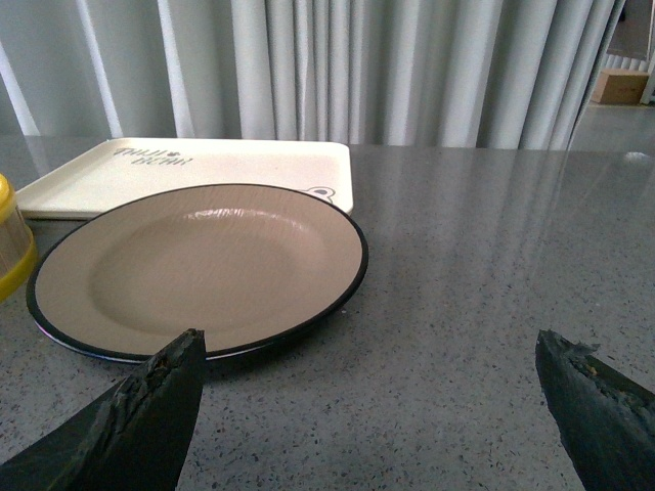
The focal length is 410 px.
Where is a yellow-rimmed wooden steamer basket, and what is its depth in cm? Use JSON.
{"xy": [16, 239], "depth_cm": 32.9}
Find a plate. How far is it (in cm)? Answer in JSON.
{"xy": [244, 263], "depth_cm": 31.9}
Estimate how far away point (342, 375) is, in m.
0.253
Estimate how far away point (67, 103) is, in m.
0.715
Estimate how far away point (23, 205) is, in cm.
45.1
